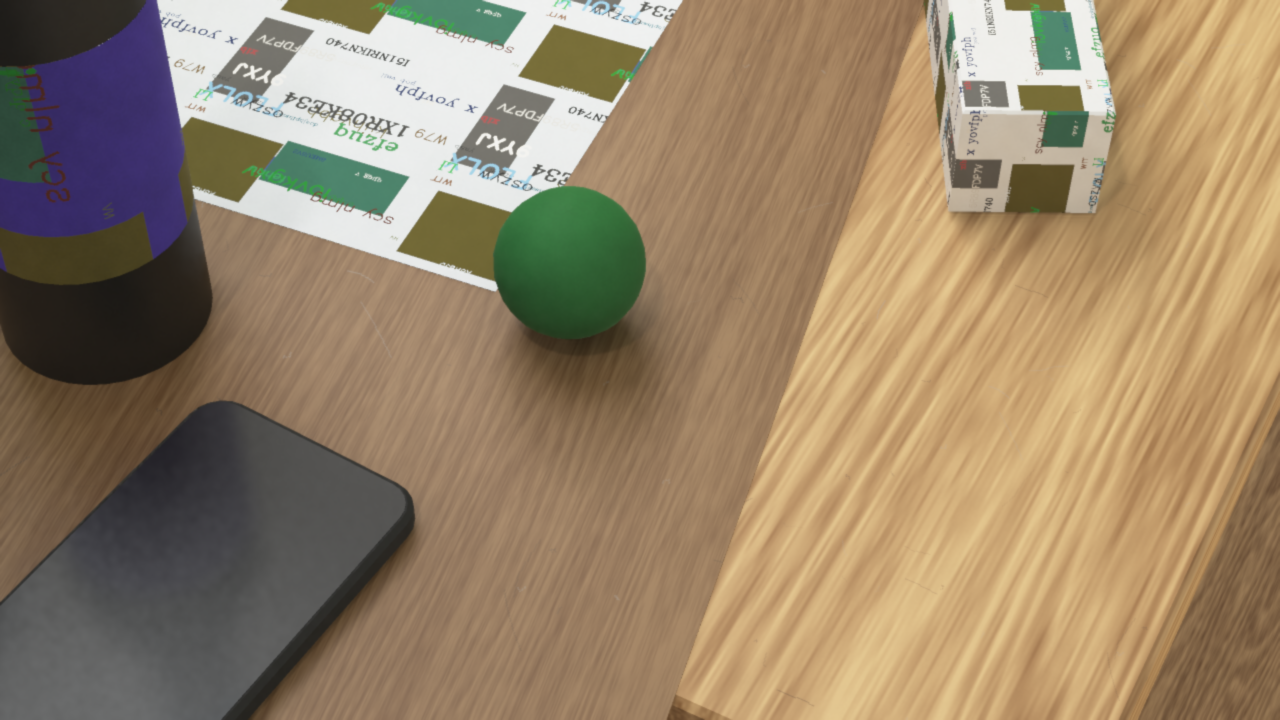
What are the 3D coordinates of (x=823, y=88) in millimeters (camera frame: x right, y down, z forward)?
(58, -86, 719)

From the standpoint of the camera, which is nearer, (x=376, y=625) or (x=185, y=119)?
(x=376, y=625)

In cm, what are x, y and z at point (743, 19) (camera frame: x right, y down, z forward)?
(3.4, -11.1, 74.2)

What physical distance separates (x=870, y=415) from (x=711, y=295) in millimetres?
62

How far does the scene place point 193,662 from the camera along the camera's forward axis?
559mm

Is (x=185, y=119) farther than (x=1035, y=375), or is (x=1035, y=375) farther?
(x=185, y=119)

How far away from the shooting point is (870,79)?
0.722 metres

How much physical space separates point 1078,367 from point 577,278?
145 millimetres

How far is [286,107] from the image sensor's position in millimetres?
711

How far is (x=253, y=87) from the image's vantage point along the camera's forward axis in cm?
71.7

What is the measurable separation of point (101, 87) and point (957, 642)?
25.5 cm

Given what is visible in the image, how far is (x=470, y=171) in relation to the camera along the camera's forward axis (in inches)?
27.22

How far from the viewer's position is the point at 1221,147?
0.702m

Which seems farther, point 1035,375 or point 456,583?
point 1035,375

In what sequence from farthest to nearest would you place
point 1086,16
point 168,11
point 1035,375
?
point 168,11 → point 1086,16 → point 1035,375

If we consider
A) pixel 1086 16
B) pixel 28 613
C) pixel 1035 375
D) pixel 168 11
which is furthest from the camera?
pixel 168 11

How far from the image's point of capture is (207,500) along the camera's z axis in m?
0.594

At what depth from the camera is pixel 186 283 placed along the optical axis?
62.8cm

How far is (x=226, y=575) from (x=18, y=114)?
0.126 m

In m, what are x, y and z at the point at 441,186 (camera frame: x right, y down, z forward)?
(-0.060, -0.052, 0.687)

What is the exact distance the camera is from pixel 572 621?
578mm

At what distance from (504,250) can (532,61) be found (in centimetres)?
12.2

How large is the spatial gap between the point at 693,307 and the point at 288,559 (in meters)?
0.144
